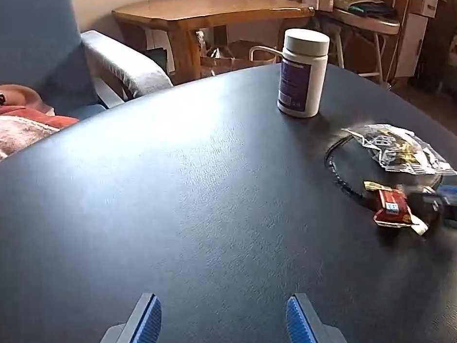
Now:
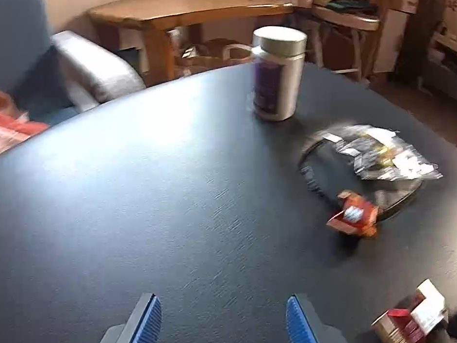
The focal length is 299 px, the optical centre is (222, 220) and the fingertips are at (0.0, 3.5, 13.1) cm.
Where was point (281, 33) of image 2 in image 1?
[307, 34]
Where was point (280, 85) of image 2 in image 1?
[307, 83]
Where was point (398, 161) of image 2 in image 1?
[418, 157]
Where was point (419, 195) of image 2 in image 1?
[438, 190]
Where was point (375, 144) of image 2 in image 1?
[397, 140]
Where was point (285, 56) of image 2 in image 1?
[311, 56]
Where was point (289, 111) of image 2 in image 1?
[316, 109]
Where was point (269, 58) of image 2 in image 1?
[294, 58]
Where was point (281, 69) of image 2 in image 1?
[308, 68]
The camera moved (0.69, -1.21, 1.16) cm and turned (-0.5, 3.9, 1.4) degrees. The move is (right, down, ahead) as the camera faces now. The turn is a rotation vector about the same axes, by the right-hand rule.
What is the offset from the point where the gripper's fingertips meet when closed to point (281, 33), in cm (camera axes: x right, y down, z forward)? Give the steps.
Same point in image 1: (307, 34)
Lens distortion: too large to triangulate
Depth by eye ≈ 25.6 cm
Right of the camera ≈ 6.0 cm
Down from the camera ≈ -19.0 cm
Offset = (right, down, depth) - fingertips = (6.0, -19.0, 25.6) - (0.0, 3.5, 13.1) = (6.0, -22.5, 12.5) cm
Would closing now pinch that exact spot? no
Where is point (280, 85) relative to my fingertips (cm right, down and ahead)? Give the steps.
Same point in image 1: (307, 83)
Lens distortion: too large to triangulate
Depth by eye ≈ 27.8 cm
Right of the camera ≈ 5.9 cm
Down from the camera ≈ -13.8 cm
Offset = (right, down, depth) - fingertips = (5.9, -13.8, 27.8) - (0.0, 3.5, 13.1) = (5.9, -17.3, 14.7) cm
Would closing now pinch that exact spot? no
